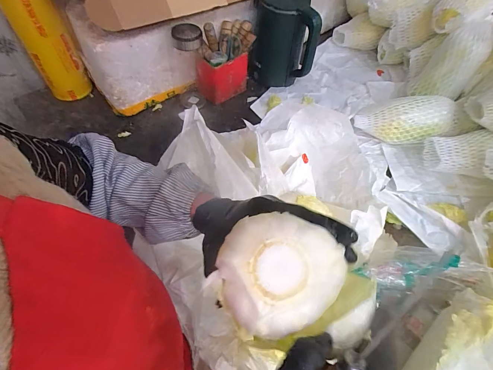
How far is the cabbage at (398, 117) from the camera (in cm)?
72.1
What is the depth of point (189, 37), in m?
0.630
